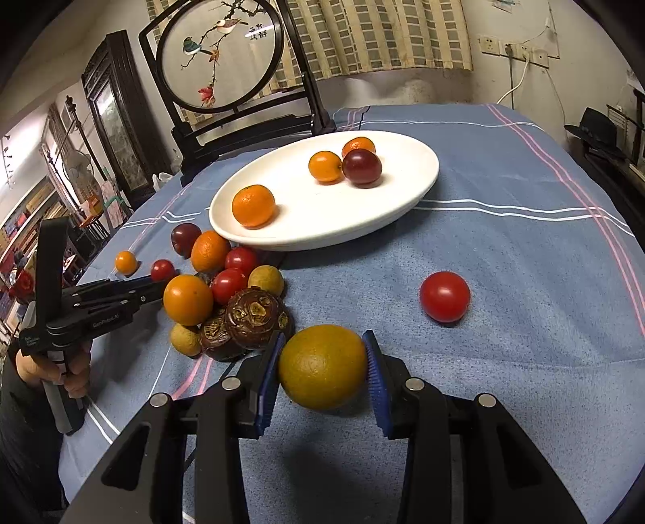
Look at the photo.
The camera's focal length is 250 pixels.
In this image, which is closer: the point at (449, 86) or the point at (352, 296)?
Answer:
The point at (352, 296)
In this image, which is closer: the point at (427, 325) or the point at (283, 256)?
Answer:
The point at (427, 325)
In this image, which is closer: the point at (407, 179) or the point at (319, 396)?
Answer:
The point at (319, 396)
